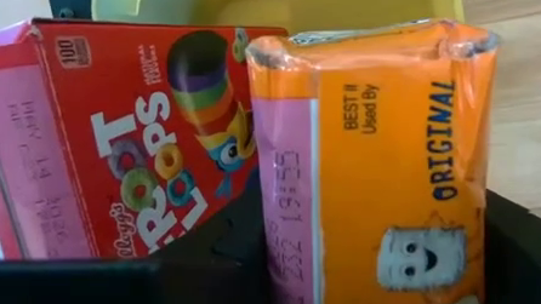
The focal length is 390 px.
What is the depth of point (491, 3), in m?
0.164
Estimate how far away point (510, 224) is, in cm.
7.0
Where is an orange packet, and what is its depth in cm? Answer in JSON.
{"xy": [372, 96], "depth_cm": 5.8}
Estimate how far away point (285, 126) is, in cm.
6.0
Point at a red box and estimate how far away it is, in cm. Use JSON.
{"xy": [95, 114], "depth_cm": 9.0}
